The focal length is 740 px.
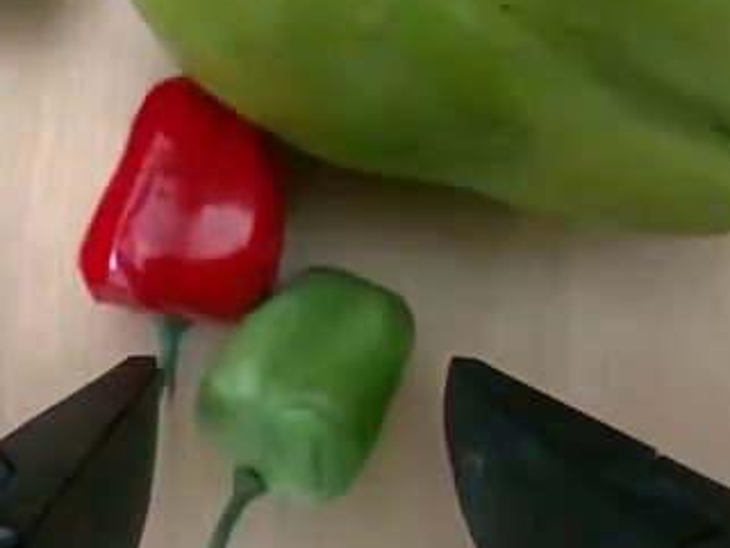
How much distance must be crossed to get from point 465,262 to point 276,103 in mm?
58

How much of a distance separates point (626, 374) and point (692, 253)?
0.025m

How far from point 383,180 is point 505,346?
3.5 cm

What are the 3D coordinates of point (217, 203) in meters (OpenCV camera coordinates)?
(-0.021, -0.010, 0.102)

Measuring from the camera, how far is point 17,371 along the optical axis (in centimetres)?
11.5

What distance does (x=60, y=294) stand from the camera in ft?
0.387

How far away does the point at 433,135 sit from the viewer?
8.3 cm

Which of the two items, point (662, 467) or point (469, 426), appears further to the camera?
point (469, 426)

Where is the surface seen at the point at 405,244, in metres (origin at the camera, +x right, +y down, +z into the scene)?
(0.006, -0.005, 0.130)

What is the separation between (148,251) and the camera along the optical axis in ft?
0.325

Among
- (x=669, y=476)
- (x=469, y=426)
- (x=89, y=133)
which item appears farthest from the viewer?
(x=89, y=133)

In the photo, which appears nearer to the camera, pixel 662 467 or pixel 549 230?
pixel 662 467

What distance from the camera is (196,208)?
0.101 metres

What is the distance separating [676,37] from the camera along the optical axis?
0.253 feet

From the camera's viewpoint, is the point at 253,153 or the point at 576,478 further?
the point at 253,153

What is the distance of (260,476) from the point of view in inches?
4.33

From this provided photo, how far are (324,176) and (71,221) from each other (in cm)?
4.4

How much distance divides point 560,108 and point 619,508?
3.9cm

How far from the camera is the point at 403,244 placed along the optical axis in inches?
5.13

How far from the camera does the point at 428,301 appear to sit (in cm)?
13.0

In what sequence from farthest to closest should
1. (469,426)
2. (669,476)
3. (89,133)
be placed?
(89,133) > (469,426) > (669,476)

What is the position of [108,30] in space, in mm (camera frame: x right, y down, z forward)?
(-45, -43, 123)
